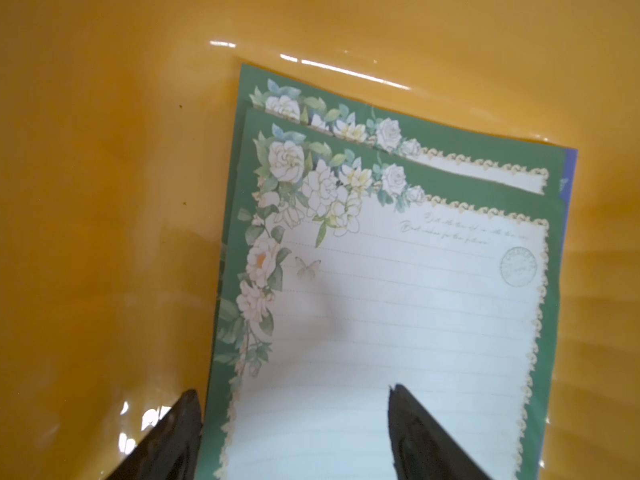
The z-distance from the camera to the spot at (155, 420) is 10 centimeters.
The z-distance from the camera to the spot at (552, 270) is 15 centimeters.
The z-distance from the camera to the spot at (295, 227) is 11 centimeters.
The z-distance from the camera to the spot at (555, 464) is 15 centimeters.
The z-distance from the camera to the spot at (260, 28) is 10 centimeters.
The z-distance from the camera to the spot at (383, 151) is 12 centimeters.
